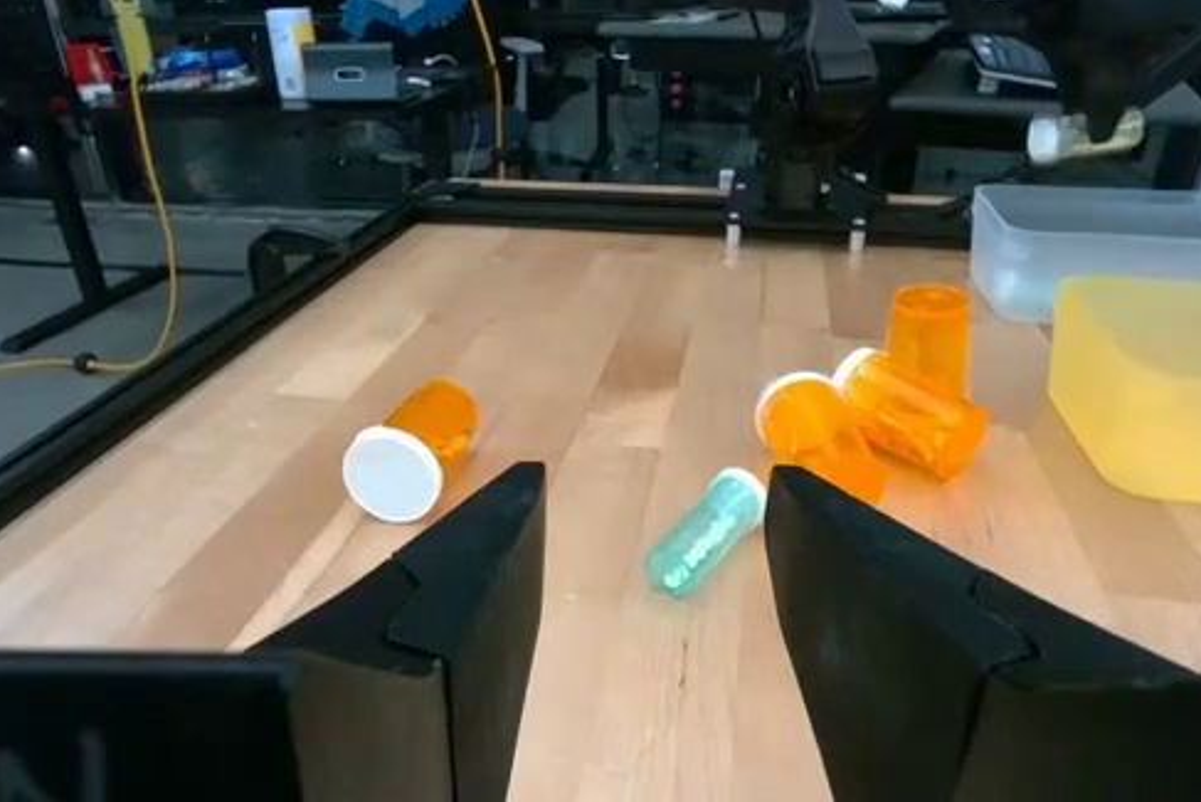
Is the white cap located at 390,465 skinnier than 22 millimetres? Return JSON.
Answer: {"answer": false}
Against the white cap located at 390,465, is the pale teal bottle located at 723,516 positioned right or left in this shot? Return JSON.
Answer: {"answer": "right"}
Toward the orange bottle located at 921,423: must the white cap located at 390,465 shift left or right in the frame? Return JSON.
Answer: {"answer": "right"}
